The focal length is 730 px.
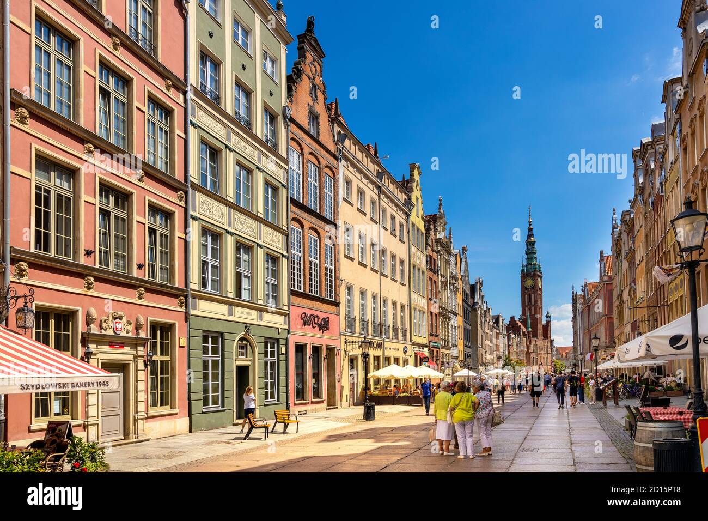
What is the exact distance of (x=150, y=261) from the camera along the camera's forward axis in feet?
72.2

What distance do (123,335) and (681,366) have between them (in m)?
30.5

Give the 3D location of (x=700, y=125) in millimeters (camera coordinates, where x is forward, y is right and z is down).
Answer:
(28328, 13497, -5269)

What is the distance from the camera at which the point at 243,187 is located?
2888 centimetres

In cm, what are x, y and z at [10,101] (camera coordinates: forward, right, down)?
(1616, -764, -353)

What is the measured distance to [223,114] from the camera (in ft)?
88.6

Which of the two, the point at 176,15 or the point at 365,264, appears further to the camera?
the point at 365,264

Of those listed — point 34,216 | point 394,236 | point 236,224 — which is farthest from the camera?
point 394,236

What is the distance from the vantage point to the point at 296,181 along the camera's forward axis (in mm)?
34656

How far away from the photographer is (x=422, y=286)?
61.2m

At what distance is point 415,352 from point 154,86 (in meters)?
36.3

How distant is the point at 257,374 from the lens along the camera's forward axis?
1141 inches

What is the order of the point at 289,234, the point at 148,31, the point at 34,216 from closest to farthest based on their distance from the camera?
1. the point at 34,216
2. the point at 148,31
3. the point at 289,234

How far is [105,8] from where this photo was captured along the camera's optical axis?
20.2 m

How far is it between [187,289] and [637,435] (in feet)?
50.4

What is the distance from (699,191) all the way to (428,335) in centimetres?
3577

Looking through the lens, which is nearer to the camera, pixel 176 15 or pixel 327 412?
pixel 176 15

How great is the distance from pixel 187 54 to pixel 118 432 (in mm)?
12685

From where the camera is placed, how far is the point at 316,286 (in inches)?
1442

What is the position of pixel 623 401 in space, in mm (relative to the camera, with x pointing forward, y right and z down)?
(43281, 16021, 8407)

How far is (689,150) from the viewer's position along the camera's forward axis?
3091 centimetres

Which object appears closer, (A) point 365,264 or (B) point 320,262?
(B) point 320,262

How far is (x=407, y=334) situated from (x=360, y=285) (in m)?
12.1
